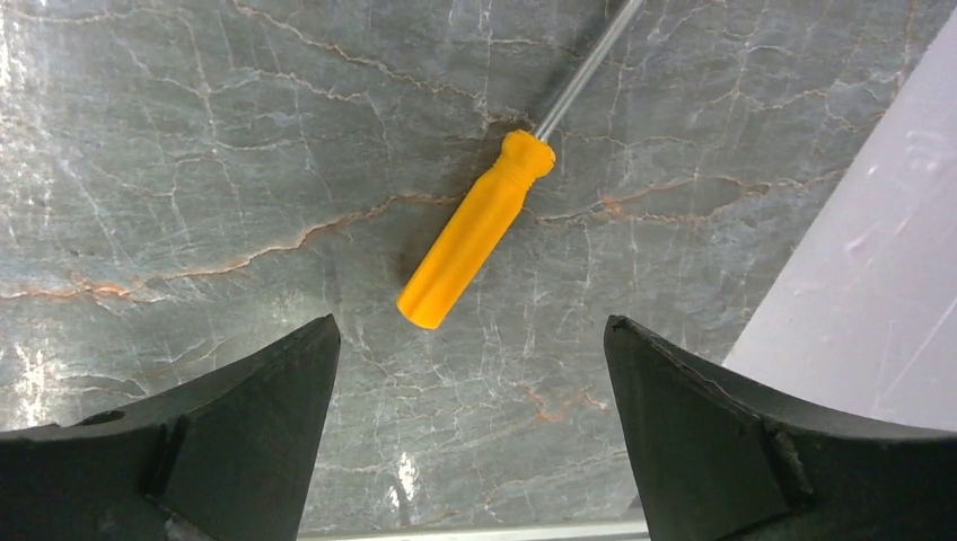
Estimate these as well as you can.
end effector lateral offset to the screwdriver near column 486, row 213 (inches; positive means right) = 0.2
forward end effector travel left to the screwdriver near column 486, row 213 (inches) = 1.0
